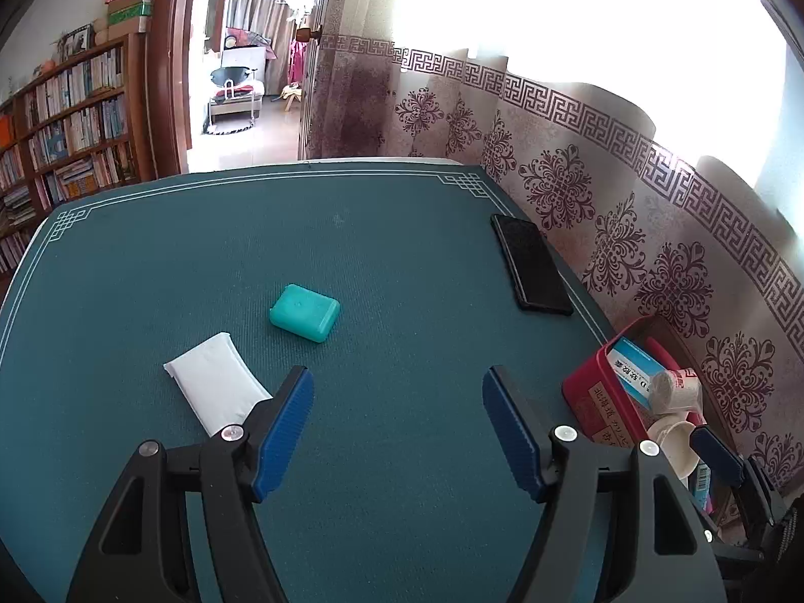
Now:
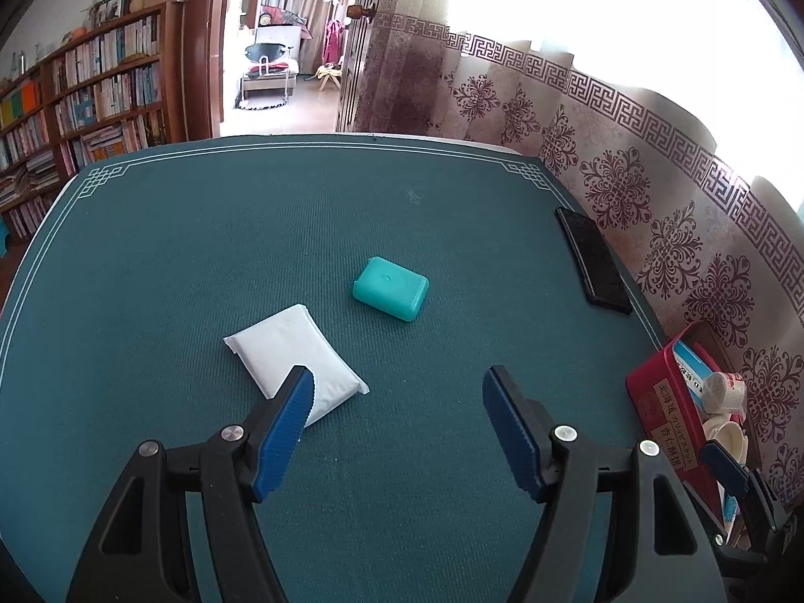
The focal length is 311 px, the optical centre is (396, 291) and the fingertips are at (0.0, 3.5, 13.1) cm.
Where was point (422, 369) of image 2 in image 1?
[331, 386]
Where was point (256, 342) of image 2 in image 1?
[188, 367]
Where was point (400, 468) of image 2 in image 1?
[311, 476]
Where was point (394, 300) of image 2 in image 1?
[305, 324]
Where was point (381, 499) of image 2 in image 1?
[294, 503]
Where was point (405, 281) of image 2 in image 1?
[314, 305]
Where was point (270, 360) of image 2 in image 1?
[199, 383]
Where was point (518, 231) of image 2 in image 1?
[445, 244]
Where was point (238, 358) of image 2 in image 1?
[174, 381]
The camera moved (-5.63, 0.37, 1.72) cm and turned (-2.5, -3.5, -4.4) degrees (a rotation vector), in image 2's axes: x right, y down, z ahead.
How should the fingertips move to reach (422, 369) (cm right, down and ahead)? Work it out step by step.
Match in image 1: (331, 386)
Lens distortion: small
Corrected for the turn = (331, 386) rotated by (2.5, 3.5, 4.4) degrees = (345, 366)
Parallax in x = 345 − 422 = -77 px
Pixels from centre = 345 − 396 = -51 px
Depth = (focal length × move right − pixels from centre × move ahead) ÷ parallax = (311 × (-5.63) − (-51) × 1.72) ÷ (-77) = (-1750.93 − (-87.72)) ÷ (-77) = -1663.21 ÷ (-77) = 21.6 cm
Right of the camera = (x − centre x) × depth ÷ focal length = (422 − 396) × 21.6 ÷ 311 = 1.8 cm
Down from the camera = (y − centre y) × depth ÷ focal length = (369 − 291) × 21.6 ÷ 311 = 5.4 cm
From the fingertips = (right, down, depth) − fingertips = (1.8, 5.4, 21.6) − (0.0, 3.5, 13.1) = (1.8, 1.9, 8.5) cm
Between the fingers? no
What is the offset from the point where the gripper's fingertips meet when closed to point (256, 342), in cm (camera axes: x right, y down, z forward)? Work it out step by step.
Match in image 1: (188, 367)
Lens distortion: too large to triangulate
Estimated depth ≈ 17.6 cm
Right of the camera ≈ -8.6 cm
Down from the camera ≈ 3.1 cm
From the fingertips = (right, down, depth) − fingertips = (-8.6, 3.1, 17.6) − (0.0, 3.5, 13.1) = (-8.6, -0.4, 4.5) cm
Between the fingers? no
